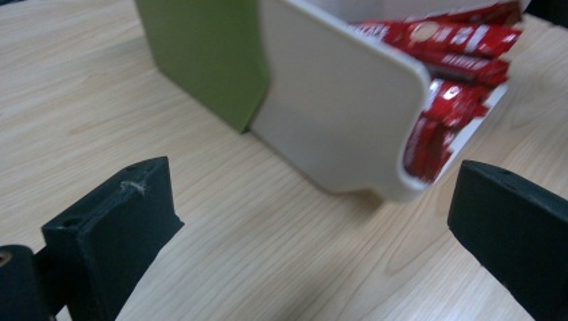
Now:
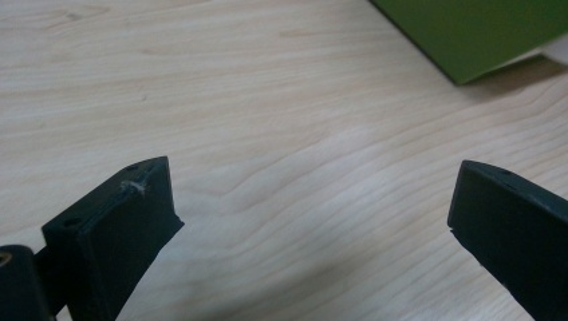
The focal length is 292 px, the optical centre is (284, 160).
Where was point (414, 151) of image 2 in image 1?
[191, 209]
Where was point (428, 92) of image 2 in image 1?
[210, 147]
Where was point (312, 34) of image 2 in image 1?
[103, 122]
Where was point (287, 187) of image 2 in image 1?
hidden
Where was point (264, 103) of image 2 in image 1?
[48, 210]
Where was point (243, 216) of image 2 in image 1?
out of view
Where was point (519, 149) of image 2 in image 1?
[286, 174]
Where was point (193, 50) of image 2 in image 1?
out of view
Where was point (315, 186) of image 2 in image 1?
hidden
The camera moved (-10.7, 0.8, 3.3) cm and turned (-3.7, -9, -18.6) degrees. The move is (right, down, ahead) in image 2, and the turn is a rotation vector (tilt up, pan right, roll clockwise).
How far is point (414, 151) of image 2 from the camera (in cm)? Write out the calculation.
In image 1: (191, 209)
Lens distortion: small
With the camera's turn undone = (191, 209) rotated by (3.7, 9, 18.6) degrees = (232, 165)
Shift in x = 232 - 414 = -182 px
Pixels from centre = 232 - 284 = -52 px
Depth = (focal length · move right - pixels from centre · move ahead) / shift = (292 · (-10.7) - (-52) · 3.3) / (-182) = (-3124.4 - (-171.6)) / (-182) = -2952.8 / (-182) = 16.2 cm
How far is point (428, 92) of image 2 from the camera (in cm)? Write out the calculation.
In image 1: (210, 147)
Lens distortion: small
With the camera's turn undone = (210, 147) rotated by (3.7, 9, 18.6) degrees = (267, 114)
Shift in x = 267 - 428 = -161 px
Pixels from centre = 267 - 284 = -17 px
Depth = (focal length · move right - pixels from centre · move ahead) / shift = (292 · (-10.7) - (-17) · 3.3) / (-161) = (-3124.4 - (-56.1)) / (-161) = -3068.3 / (-161) = 19.1 cm
